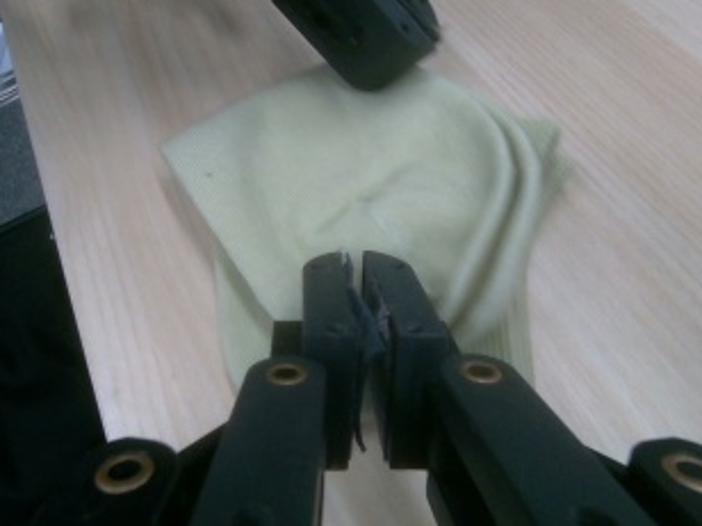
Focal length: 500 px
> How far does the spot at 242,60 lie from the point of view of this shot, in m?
I'd estimate 0.168 m.
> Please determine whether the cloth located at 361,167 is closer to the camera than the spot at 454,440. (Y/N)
N
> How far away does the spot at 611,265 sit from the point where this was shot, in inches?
It's 5.0 in away.
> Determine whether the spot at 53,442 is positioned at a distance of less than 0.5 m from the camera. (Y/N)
Y
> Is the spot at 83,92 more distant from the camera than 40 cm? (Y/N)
N
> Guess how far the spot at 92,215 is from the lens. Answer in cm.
Close to 14.8 cm.
